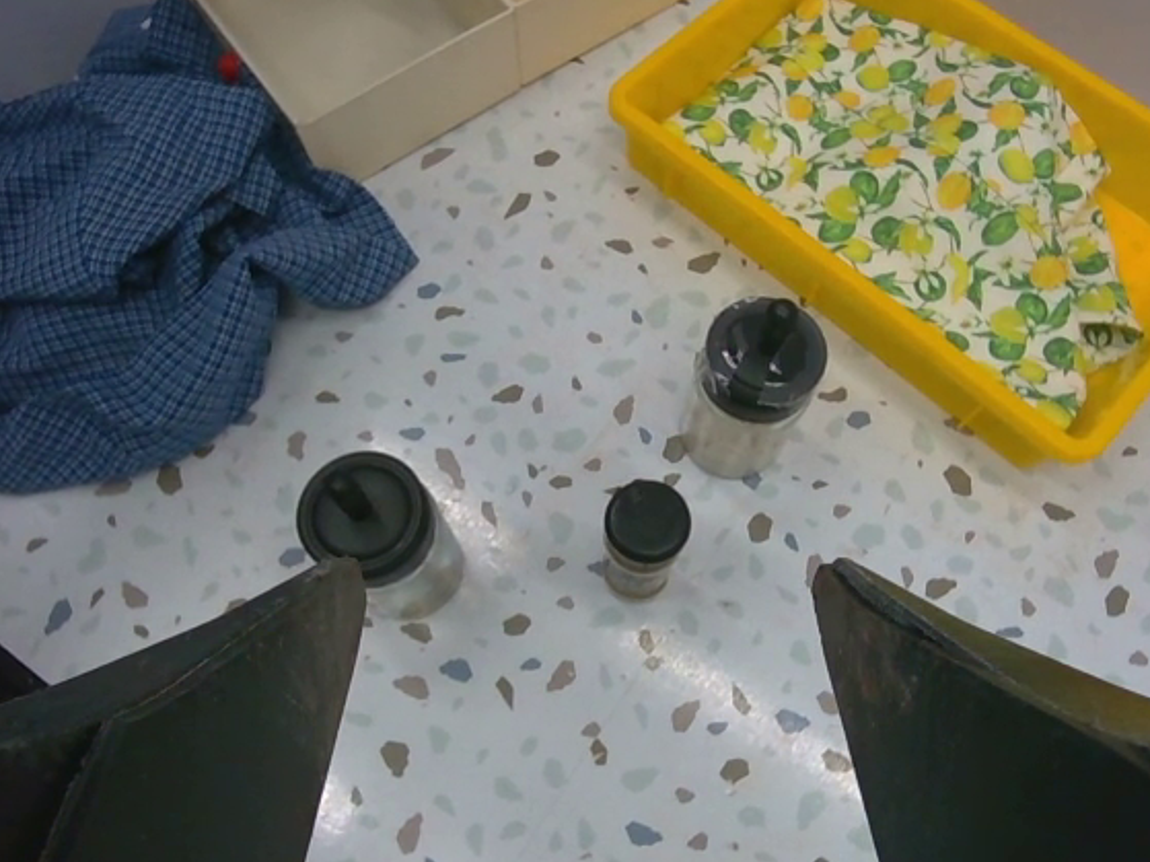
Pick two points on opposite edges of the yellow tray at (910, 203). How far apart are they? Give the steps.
Physical span ≈ 24.0 cm
Opposite edges: (825, 314), (1038, 39)
Apparent span = √((1038 - 825)² + (314 - 39)²) = 348 px
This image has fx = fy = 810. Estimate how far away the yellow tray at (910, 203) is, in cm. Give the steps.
Depth = focal length × physical span / apparent span = 810 × 24.0 / 348 = 55.9 cm
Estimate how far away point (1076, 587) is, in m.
0.478
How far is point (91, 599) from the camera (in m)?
0.473
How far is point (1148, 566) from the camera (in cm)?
48.3
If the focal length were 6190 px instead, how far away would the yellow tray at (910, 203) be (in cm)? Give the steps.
Depth = focal length × physical span / apparent span = 6190 × 24.0 / 348 = 426.9 cm
